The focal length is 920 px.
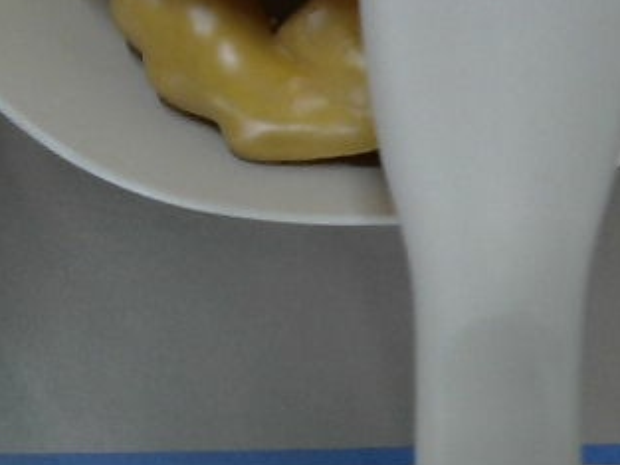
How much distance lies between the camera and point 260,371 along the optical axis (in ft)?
1.207

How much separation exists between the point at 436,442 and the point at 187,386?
10.95 inches

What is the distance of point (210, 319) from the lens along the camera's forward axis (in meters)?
0.364

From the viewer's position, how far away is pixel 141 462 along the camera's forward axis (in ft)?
1.345

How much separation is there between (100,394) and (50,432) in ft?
0.122

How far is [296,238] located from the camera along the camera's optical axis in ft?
1.103

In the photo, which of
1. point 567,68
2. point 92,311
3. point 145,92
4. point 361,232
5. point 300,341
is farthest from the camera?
point 92,311

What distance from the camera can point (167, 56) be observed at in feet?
0.804

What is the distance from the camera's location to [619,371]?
12.54 inches

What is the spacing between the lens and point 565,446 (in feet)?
0.376

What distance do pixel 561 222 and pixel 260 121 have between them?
13.4 centimetres

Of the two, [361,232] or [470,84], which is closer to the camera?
[470,84]

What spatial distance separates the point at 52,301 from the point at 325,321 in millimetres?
115

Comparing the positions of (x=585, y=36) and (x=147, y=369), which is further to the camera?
(x=147, y=369)

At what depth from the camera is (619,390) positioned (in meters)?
0.322

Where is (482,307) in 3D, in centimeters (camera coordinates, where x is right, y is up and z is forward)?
(2.2, -0.9, 11.3)

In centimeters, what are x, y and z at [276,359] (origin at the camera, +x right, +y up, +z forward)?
(-1.3, -5.0, 36.3)

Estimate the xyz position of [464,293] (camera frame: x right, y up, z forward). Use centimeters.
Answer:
(1.9, -0.8, 11.4)

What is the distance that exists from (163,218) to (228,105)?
0.119 m

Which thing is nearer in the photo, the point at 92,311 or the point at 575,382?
the point at 575,382

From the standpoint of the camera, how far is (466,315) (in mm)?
114

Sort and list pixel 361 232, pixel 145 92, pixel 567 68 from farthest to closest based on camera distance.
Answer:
1. pixel 361 232
2. pixel 145 92
3. pixel 567 68

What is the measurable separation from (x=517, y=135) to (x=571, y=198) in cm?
1.1
